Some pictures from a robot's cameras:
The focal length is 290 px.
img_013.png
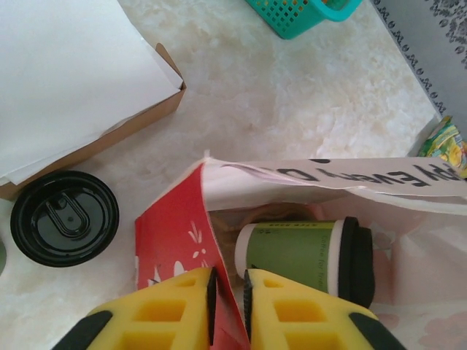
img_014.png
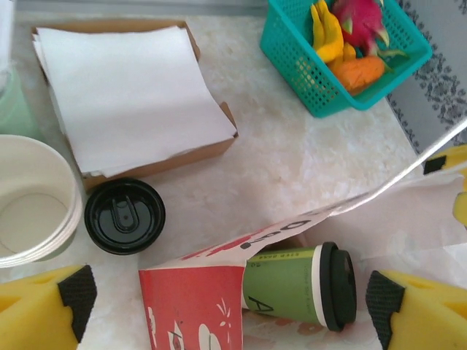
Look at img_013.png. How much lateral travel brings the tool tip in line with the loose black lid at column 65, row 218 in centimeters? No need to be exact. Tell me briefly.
That's 16 cm to the left.
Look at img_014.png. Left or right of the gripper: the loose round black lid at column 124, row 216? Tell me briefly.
That's left.
